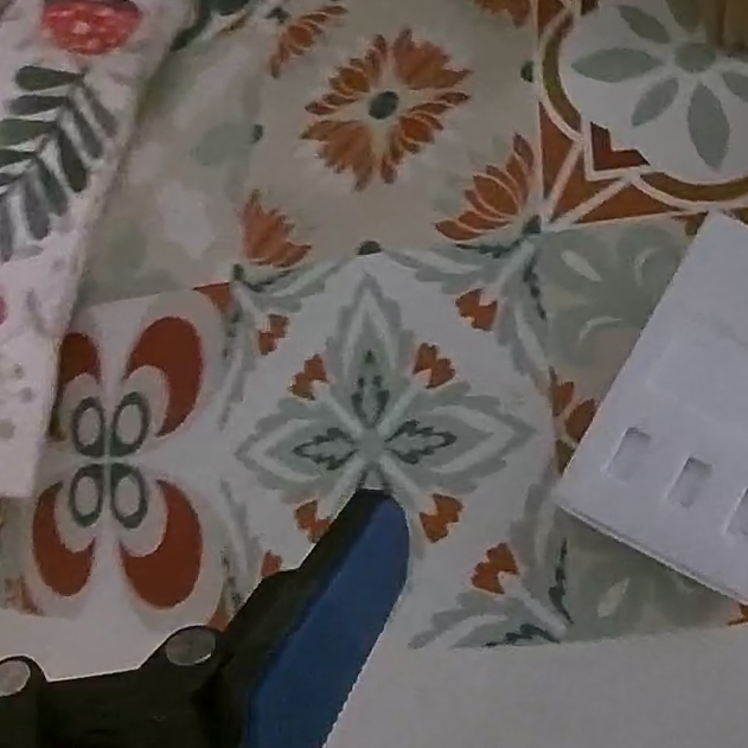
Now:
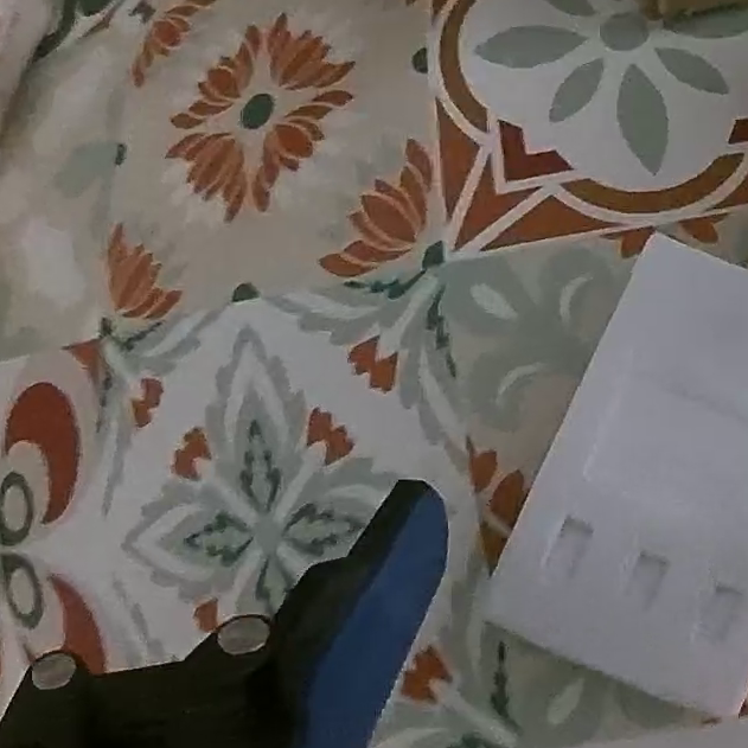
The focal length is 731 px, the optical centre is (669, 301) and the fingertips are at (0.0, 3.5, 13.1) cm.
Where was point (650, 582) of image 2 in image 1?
[693, 483]
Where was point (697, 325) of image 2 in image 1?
[741, 287]
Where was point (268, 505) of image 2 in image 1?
[374, 421]
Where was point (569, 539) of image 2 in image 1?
[628, 449]
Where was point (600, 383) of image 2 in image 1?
[659, 332]
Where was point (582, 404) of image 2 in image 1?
[642, 349]
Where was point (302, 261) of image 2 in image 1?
[421, 225]
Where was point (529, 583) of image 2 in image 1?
[593, 483]
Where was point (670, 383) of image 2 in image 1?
[716, 332]
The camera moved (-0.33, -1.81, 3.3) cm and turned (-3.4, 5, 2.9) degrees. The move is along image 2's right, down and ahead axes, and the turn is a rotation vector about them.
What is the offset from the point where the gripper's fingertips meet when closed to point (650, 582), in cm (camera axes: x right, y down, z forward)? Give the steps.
Same point in image 1: (693, 483)
Lens distortion: small
Without the rotation = (693, 483) rotated by (3.4, -5, -2.9) degrees = (637, 438)
Parallax in y = 438 − 582 = -144 px
Pixels from centre = 438 − 301 = 137 px
Depth = (focal length × move down − pixels from centre × move ahead) ÷ parallax = (731 × (-1.81) − 137 × 3.3) ÷ (-144) = (-1323.11 − 452.1) ÷ (-144) = -1775.21 ÷ (-144) = 12.3 cm
Right of the camera ≈ -0.3 cm
Down from the camera ≈ 5.0 cm
From the fingertips = (right, down, depth) − fingertips = (-0.3, 5.0, 12.3) − (0.0, 3.5, 13.1) = (-0.3, 1.5, -0.8) cm
If I closed now, would that point be between the fingertips? maybe
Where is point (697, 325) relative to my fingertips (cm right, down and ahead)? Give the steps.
Same point in image 1: (741, 287)
Lens distortion: small
Without the rotation = (741, 287) rotated by (3.4, -5, -2.9) degrees = (675, 242)
Parallax in y = 242 − 325 = -83 px
Pixels from centre = 242 − 301 = -59 px
Depth = (focal length × move down − pixels from centre × move ahead) ÷ parallax = (731 × (-1.81) − (-59) × 3.3) ÷ (-83) = (-1323.11 − (-194.7)) ÷ (-83) = -1128.41 ÷ (-83) = 13.6 cm
Right of the camera = (x − centre x) × depth ÷ focal length = (697 − 669) × 13.6 ÷ 731 = 0.5 cm
Down from the camera = (y − centre y) × depth ÷ focal length = (325 − 301) × 13.6 ÷ 731 = 0.4 cm
From the fingertips = (right, down, depth) − fingertips = (0.5, 0.4, 13.6) − (0.0, 3.5, 13.1) = (0.5, -3.1, 0.5) cm
If I closed now, would that point be between the fingertips? no
